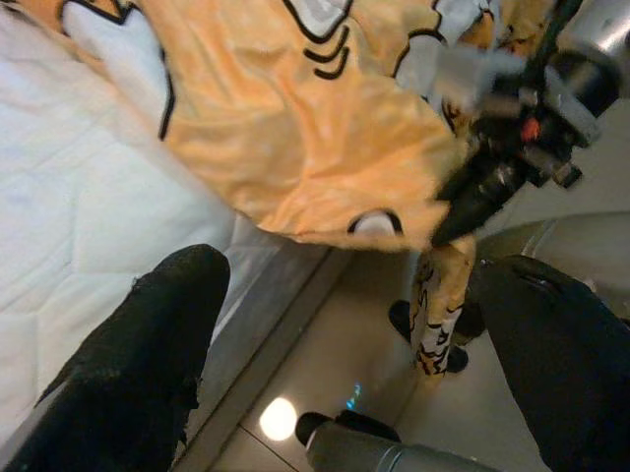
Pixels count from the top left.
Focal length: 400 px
[request] Distance of the surface at <528, 17> relative to the surface at <531, 288>?
[reply] Approx. 586 millimeters
[request] Guess how far the surface at <528, 17> is from the lens.
[reply] Approx. 529 millimeters
[request] How much is the distance from the surface at <295, 235> to the surface at <494, 337>?
[reply] Approx. 250 millimeters
[request] How much distance lies between the surface at <489, 81> and the surface at <294, 404>, point to point?
[reply] Approx. 709 millimeters
[request] am i right that the surface at <294, 404> is further from camera than the surface at <295, 235>
(yes/no)
[reply] Yes
[request] What's the camera's distance to the surface at <48, 147>?
[reply] Approx. 314 millimeters
[request] Which one is less deep in the scene, the surface at <494, 337> or the surface at <489, 81>?
[reply] The surface at <494, 337>
[request] distance from camera to the surface at <531, 288>?
[reply] Approx. 82 millimeters
